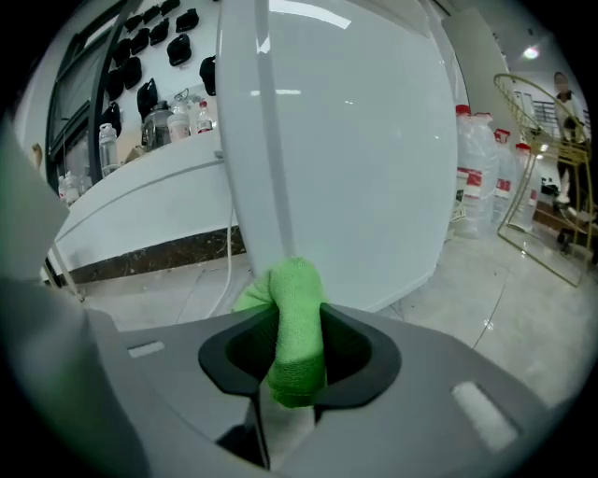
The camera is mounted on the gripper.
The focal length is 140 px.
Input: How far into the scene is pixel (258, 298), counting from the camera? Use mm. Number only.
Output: 109
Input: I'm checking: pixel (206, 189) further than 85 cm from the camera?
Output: No
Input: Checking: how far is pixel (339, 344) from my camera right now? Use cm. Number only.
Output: 8.0
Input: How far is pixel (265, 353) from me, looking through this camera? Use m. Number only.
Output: 0.085
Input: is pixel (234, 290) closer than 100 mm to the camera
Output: No
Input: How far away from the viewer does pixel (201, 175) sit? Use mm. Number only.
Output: 332
